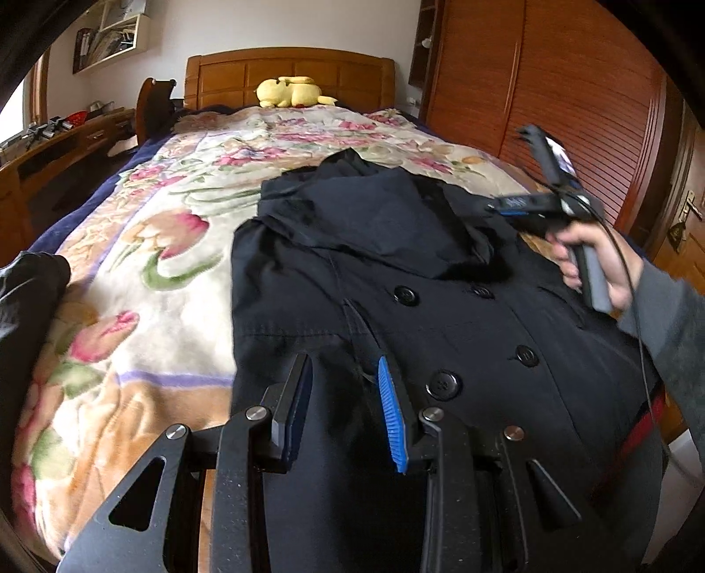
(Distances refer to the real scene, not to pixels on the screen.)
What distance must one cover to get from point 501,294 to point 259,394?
0.267 meters

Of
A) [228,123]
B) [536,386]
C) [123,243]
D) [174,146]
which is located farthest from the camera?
[228,123]

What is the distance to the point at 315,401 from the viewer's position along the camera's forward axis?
149 millimetres

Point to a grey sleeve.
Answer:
(674,321)

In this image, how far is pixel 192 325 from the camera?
0.209 m

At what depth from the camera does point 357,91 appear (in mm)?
1437

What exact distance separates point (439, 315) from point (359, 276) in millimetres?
86

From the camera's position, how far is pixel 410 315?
0.234m

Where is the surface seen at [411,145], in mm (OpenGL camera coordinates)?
(240, 553, -865)

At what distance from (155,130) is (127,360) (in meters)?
1.273

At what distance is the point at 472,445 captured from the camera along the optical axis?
0.066m

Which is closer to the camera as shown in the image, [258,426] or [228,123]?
[258,426]

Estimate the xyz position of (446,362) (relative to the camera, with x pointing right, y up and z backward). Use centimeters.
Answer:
(7.8, -5.0, -19.7)

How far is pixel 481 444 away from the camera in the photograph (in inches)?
2.60

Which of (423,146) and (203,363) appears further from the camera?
(423,146)

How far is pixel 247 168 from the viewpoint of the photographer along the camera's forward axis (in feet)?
1.754

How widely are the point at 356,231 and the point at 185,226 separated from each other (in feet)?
0.796

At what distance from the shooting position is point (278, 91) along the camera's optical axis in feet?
3.757
